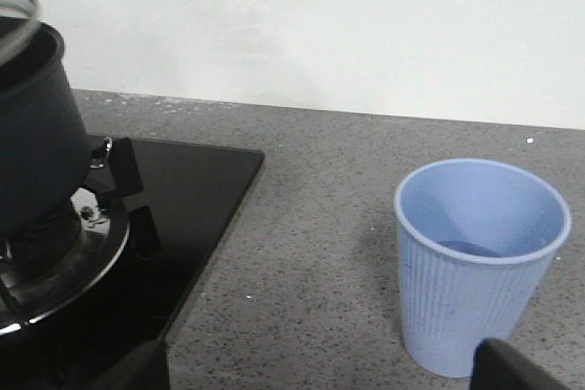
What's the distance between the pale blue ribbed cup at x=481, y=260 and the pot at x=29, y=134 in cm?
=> 24.4
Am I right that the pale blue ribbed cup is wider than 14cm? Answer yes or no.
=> no
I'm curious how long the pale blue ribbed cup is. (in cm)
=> 11.9
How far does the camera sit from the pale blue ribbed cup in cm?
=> 22.2
